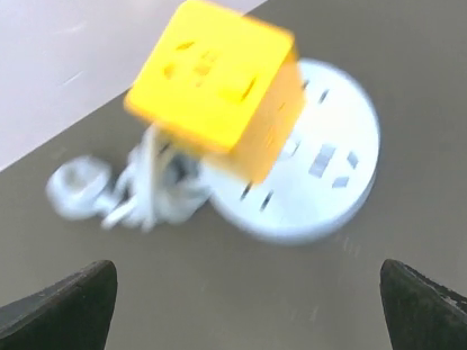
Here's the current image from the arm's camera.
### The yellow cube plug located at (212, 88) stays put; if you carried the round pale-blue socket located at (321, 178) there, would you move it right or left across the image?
left

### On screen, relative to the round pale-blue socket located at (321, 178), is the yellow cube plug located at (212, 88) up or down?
up

